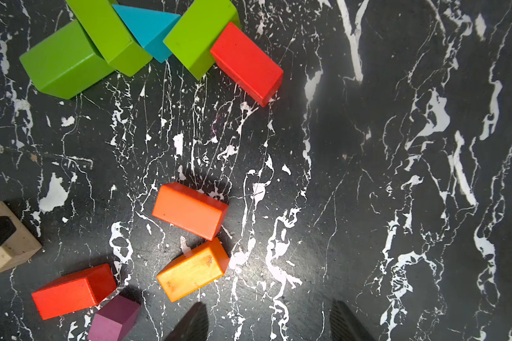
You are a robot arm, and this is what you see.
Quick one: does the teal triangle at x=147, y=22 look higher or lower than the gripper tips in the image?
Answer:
higher
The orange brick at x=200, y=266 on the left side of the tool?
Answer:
yes
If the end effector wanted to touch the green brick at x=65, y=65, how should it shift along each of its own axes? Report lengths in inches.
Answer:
6.9 to the left, 3.8 up, 5.5 forward
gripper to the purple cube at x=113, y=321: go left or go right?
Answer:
left
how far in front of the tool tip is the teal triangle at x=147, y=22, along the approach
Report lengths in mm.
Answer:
148
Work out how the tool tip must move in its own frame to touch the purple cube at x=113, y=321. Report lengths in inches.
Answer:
6.1 to the left, 4.4 down, 2.7 forward
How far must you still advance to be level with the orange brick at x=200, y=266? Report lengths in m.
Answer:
0.085
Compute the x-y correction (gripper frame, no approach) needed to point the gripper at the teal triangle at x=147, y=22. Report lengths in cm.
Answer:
10.2 to the left, 12.5 up
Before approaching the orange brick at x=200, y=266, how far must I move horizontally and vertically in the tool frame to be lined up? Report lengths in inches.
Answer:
2.7 to the left, 2.3 down
